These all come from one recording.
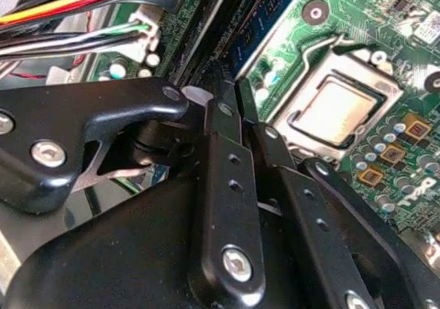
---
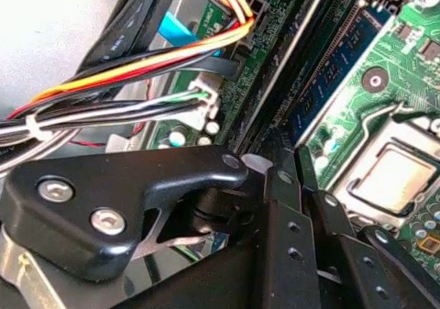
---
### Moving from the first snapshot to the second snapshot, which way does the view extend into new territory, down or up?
Up.

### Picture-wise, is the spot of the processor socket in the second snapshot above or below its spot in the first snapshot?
Below.

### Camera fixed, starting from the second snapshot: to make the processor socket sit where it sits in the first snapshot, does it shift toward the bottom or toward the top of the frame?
Toward the top.

